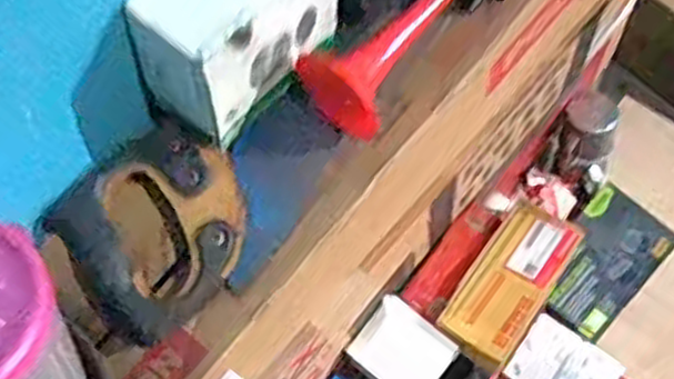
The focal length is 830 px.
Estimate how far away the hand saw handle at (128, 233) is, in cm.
52.7
